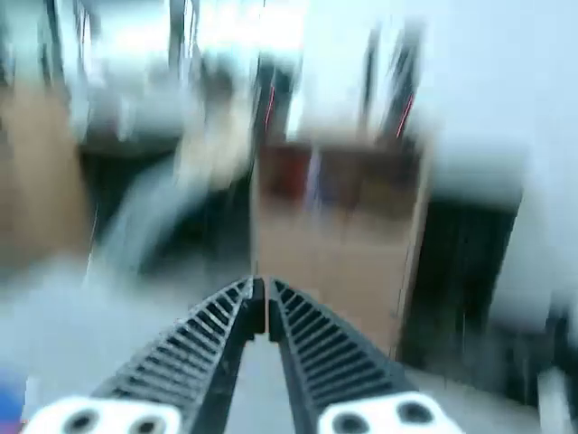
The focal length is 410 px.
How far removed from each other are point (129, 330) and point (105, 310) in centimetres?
6.7

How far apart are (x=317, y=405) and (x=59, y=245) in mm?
2314

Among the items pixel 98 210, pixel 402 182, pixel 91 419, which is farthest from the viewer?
pixel 98 210

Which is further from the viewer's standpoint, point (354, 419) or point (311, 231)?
point (311, 231)

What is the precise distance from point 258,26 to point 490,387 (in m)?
1.630

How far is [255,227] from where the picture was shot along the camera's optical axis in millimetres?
1452

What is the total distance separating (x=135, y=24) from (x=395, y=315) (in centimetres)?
179.9

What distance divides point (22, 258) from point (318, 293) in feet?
5.160

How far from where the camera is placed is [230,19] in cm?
175.5

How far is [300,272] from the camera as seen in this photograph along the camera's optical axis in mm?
1450

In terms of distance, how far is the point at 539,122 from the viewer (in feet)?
4.387

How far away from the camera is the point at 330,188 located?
4.401ft

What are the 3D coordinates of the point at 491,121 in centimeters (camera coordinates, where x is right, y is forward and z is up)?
(69.8, 138.6, 30.3)

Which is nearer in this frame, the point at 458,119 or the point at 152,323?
the point at 152,323

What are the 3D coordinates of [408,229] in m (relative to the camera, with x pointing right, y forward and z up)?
(0.389, 1.282, -0.054)

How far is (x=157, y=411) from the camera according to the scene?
0.236 feet

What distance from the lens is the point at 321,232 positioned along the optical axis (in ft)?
4.504

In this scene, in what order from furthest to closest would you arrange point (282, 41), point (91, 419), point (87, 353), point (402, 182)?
point (282, 41) → point (402, 182) → point (87, 353) → point (91, 419)

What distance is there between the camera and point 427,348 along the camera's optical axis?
1603mm

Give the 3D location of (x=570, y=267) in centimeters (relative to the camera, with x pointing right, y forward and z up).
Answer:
(104.7, 150.2, -20.2)

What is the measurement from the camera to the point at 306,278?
1.448 meters

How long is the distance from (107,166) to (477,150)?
5.811ft

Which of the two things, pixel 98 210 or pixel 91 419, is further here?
pixel 98 210
